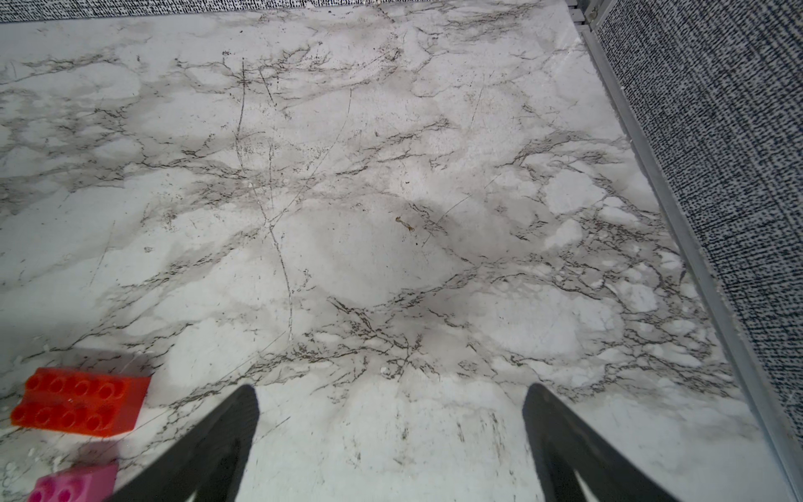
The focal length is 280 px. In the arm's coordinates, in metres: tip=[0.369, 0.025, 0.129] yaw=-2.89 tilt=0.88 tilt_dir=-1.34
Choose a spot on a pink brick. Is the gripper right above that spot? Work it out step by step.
Pink brick: pixel (82, 483)
Where the gripper would land: (389, 389)
Gap right in the image ≈ -0.182 m
Gap up in the image ≈ -0.048 m
Image right, in the arm's axes = (cos(yaw), sin(yaw)) = (cos(-2.89), sin(-2.89)) = (-0.969, -0.249)
Image up, in the arm's axes = (-sin(yaw), cos(yaw)) = (0.249, -0.969)
Move = gap right * image right + gap up * image up = -0.182 * (-0.969, -0.249) + (-0.048) * (0.249, -0.969) = (0.164, 0.092) m
Goal = tip + move = (0.369, 0.025) + (0.164, 0.092) = (0.533, 0.117) m
Length of the move = sqrt(0.164^2 + 0.092^2) = 0.188 m
Lined up (within 0.02 m)? 0.188 >= 0.02, so no
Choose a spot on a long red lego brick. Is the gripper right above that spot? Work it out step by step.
Long red lego brick: pixel (71, 401)
Where the gripper would land: (389, 389)
Gap right in the image ≈ -0.205 m
Gap up in the image ≈ -0.008 m
Image right, in the arm's axes = (cos(yaw), sin(yaw)) = (cos(-2.89), sin(-2.89)) = (-0.969, -0.249)
Image up, in the arm's axes = (-sin(yaw), cos(yaw)) = (0.249, -0.969)
Move = gap right * image right + gap up * image up = -0.205 * (-0.969, -0.249) + (-0.008) * (0.249, -0.969) = (0.197, 0.059) m
Goal = tip + move = (0.369, 0.025) + (0.197, 0.059) = (0.566, 0.084) m
Length of the move = sqrt(0.197^2 + 0.059^2) = 0.206 m
Lined up (within 0.02 m)? 0.206 >= 0.02, so no
